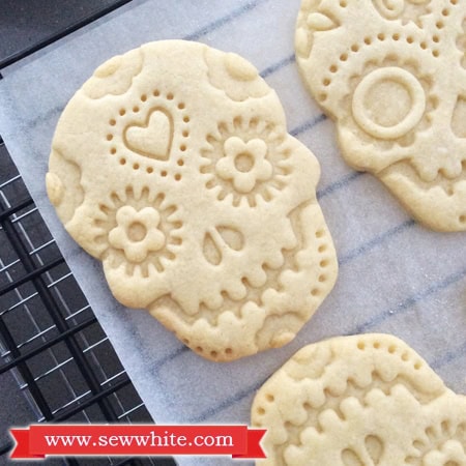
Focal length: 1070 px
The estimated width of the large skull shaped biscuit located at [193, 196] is 2.5 in.
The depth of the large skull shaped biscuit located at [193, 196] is 11.8 in.
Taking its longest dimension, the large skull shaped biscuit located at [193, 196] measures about 3.7 in.
